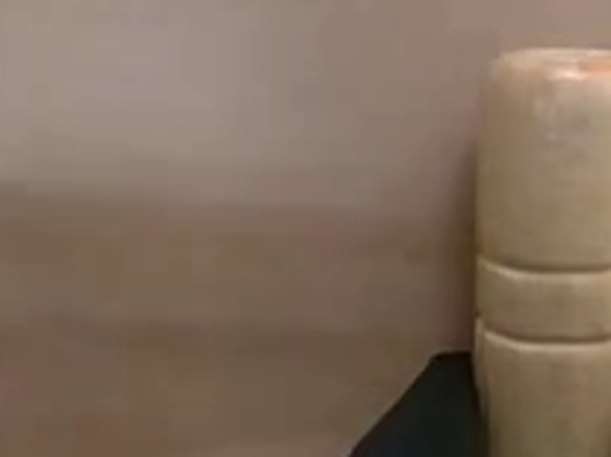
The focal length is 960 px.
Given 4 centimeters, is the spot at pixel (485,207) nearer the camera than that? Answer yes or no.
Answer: no
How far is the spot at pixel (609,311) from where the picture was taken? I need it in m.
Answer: approx. 0.089 meters
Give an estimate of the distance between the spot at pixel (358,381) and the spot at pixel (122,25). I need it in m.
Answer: approx. 0.044 meters
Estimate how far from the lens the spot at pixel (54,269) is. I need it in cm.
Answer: approx. 10.4 centimeters
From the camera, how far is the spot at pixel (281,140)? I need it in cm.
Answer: approx. 10.0 centimeters
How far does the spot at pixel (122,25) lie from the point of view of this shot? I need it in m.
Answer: approx. 0.098 meters
